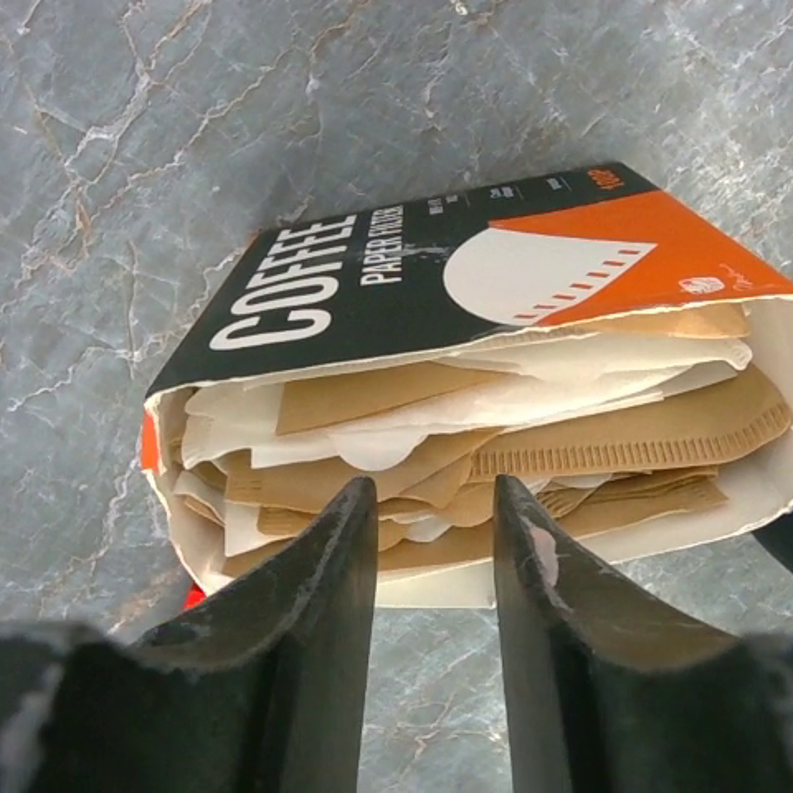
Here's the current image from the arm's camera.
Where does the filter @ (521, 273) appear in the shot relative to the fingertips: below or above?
above
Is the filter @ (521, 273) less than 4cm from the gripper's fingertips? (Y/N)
N
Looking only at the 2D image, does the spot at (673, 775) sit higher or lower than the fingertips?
lower
